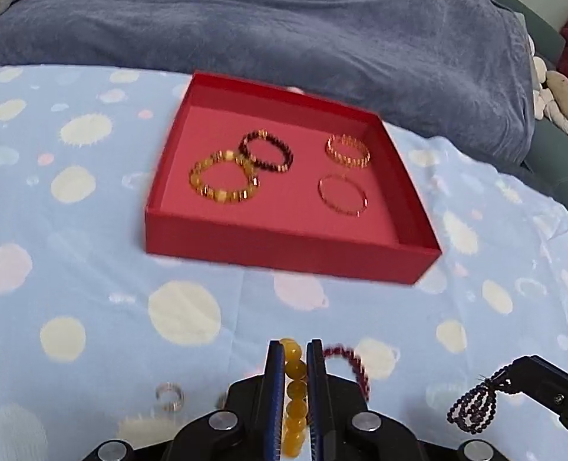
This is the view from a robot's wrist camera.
<question>whats closer to the camera the spotted cloth near (0, 287) or the spot at (551, 286)
a) the spotted cloth near (0, 287)
b) the spot at (551, 286)</question>
<answer>a</answer>
<question>distance the spotted cloth near (0, 287) and the red tray near (283, 242)
a) 22.3 centimetres
b) 43.0 centimetres
c) 11.6 centimetres
d) 82.7 centimetres</question>
<answer>a</answer>
<question>Camera-to-red tray near (283, 242) range?
a) 13.2 centimetres
b) 26.8 centimetres</question>
<answer>b</answer>
<question>Depth of the spot at (220, 126) from the viewer?
a) 73.9 centimetres
b) 41.4 centimetres</question>
<answer>b</answer>
